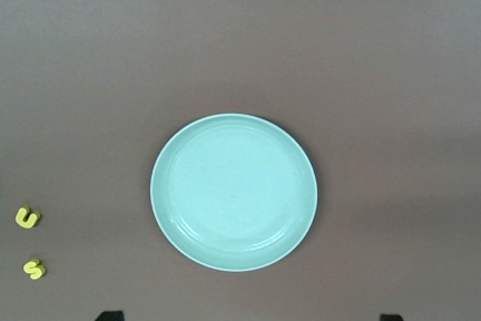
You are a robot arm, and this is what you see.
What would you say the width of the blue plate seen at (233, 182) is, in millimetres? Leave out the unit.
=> 198
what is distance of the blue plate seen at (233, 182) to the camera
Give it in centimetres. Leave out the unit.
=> 52.9
